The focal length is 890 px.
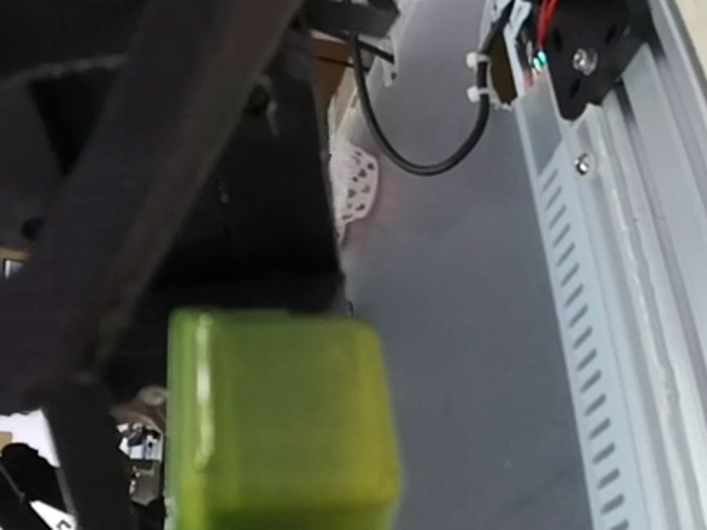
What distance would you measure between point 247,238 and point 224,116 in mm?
70

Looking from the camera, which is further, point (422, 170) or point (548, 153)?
point (422, 170)

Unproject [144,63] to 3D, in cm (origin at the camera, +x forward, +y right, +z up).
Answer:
(9.8, -2.4, 2.3)

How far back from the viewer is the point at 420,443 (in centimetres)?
56.9

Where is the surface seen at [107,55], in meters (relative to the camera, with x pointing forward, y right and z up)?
(0.114, -0.033, 0.028)

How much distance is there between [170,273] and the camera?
175 mm

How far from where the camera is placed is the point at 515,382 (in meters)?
0.450

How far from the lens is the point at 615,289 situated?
36.9cm

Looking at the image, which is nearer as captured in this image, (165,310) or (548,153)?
(165,310)

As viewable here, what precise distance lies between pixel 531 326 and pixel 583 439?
0.255ft

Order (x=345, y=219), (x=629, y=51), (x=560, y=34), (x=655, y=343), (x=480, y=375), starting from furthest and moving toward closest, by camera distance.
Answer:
(x=345, y=219), (x=480, y=375), (x=560, y=34), (x=629, y=51), (x=655, y=343)

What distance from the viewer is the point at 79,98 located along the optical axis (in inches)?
5.85

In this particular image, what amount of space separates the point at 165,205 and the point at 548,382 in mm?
348

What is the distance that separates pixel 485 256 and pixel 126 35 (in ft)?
1.333

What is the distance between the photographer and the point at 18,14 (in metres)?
0.109

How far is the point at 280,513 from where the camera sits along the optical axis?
0.079 m

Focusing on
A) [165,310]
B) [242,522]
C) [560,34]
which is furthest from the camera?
[560,34]

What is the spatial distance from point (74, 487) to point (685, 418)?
0.788ft

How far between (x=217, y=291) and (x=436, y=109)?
0.461 m

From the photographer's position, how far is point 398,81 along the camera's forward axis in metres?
0.709

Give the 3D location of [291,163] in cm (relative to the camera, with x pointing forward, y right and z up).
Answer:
(15.6, -1.1, 1.8)

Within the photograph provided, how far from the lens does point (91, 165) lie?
0.303ft
